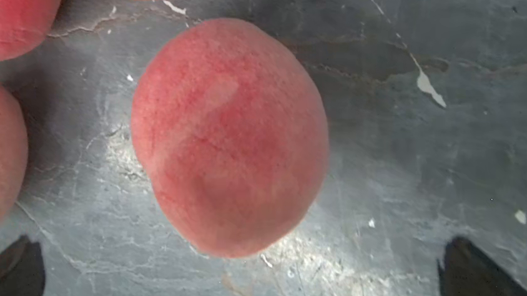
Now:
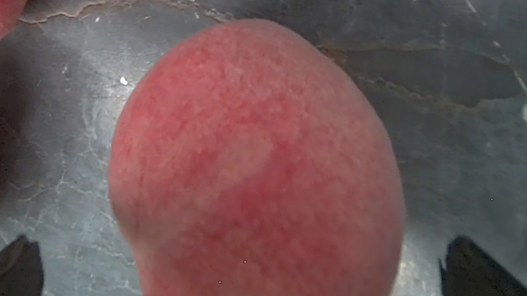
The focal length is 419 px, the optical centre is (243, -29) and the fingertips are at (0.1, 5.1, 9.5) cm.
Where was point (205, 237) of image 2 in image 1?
[197, 141]
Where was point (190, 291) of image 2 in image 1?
[188, 176]
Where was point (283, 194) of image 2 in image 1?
[245, 111]
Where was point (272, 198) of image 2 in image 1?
[238, 114]
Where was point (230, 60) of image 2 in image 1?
[212, 37]
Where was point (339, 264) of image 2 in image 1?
[279, 151]
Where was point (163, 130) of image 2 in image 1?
[170, 80]
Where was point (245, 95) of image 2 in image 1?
[221, 56]
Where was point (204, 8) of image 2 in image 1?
[192, 19]
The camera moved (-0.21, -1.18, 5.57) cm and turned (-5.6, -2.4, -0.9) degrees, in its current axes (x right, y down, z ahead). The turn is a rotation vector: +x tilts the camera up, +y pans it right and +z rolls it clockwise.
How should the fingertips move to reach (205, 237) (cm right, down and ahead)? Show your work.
Match in image 1: (197, 141)
Lens distortion: small
With the camera's turn undone = (197, 141) rotated by (5.6, 2.4, 0.9) degrees = (214, 94)
Shift in y = 94 − 237 = -143 px
Pixels from centre = 94 − (-29) = 123 px
Depth = (focal length × move down − pixels from centre × move ahead) ÷ shift = (419 × (-1.18) − 123 × 5.57) ÷ (-143) = (-494.42 − 685.11) ÷ (-143) = -1179.53 ÷ (-143) = 8.2 cm
Right of the camera ≈ -0.7 cm
Down from the camera ≈ 4.9 cm
Offset = (right, down, depth) − fingertips = (-0.7, 4.9, 8.2) − (0.1, 5.1, 9.5) = (-0.8, -0.2, -1.3) cm
If I closed now, would that point be between the fingertips? yes
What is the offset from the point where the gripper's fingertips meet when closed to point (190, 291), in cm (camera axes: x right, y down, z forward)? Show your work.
Match in image 1: (188, 176)
Lens distortion: small
With the camera's turn undone = (188, 176) rotated by (5.6, 2.4, 0.9) degrees = (205, 126)
Shift in y = 126 − 291 = -165 px
Pixels from centre = 126 − (-29) = 155 px
Depth = (focal length × move down − pixels from centre × move ahead) ÷ shift = (419 × (-1.18) − 155 × 5.57) ÷ (-165) = (-494.42 − 863.35) ÷ (-165) = -1357.77 ÷ (-165) = 8.2 cm
Right of the camera ≈ -1.0 cm
Down from the camera ≈ 5.9 cm
Offset = (right, down, depth) − fingertips = (-1.0, 5.9, 8.2) − (0.1, 5.1, 9.5) = (-1.1, 0.8, -1.3) cm
If I closed now, would that point be between the fingertips? yes
